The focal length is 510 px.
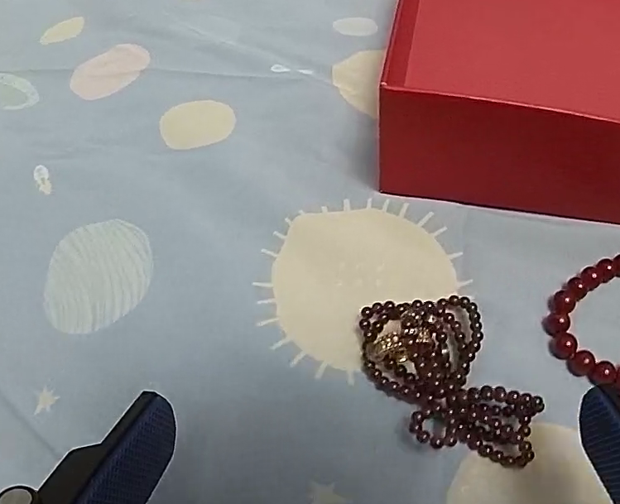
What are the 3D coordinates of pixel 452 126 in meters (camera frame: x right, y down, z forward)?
(0.043, -0.038, 0.147)

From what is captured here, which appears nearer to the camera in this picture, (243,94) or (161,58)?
(243,94)

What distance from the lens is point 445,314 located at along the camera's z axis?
0.485 feet

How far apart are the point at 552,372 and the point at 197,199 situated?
13.7cm

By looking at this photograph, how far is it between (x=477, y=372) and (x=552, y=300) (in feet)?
0.121

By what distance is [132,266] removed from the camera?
0.173 m

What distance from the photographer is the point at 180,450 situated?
0.444 feet

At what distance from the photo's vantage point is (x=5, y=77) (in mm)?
262

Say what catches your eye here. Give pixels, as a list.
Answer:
- red bead bracelet (559, 318)
- dark bead necklace (448, 376)

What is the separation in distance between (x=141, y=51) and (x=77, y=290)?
0.149 metres

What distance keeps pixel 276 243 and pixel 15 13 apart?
0.324m

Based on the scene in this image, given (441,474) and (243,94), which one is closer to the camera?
(441,474)

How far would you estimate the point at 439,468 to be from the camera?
127 mm

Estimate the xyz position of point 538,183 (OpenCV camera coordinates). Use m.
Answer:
(0.076, -0.023, 0.158)

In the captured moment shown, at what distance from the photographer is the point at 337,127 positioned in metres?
0.204

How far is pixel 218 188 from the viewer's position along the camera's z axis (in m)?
0.190

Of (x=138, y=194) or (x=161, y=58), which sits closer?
(x=138, y=194)

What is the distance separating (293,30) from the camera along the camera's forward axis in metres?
0.251
